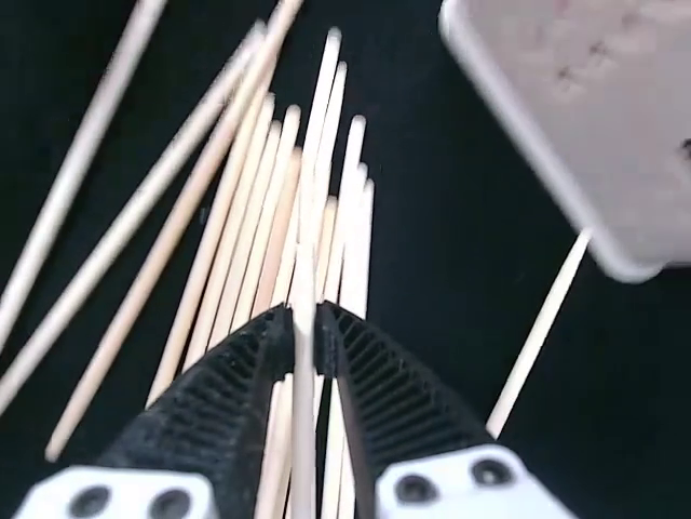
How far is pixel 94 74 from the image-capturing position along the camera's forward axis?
0.622 feet

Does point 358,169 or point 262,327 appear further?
point 358,169

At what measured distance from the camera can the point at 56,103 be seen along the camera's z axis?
0.610 feet

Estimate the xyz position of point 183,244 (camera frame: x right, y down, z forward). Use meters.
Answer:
(-0.059, -0.003, 0.184)

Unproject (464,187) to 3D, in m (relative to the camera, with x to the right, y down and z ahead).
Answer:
(0.050, -0.026, 0.197)

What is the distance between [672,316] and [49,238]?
0.24m

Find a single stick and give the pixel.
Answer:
(307,261)

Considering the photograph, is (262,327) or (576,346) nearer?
(262,327)

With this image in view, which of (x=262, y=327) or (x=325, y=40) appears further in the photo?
(x=325, y=40)

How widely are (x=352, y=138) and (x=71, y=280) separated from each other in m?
0.12

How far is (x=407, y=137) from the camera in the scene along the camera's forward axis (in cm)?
19.7

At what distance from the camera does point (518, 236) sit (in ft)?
0.65

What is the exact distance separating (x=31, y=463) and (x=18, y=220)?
0.09 metres

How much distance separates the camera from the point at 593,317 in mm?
197

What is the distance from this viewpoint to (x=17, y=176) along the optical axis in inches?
7.15

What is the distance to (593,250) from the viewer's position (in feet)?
0.66

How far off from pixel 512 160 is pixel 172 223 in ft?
0.45

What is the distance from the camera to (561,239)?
19.9cm
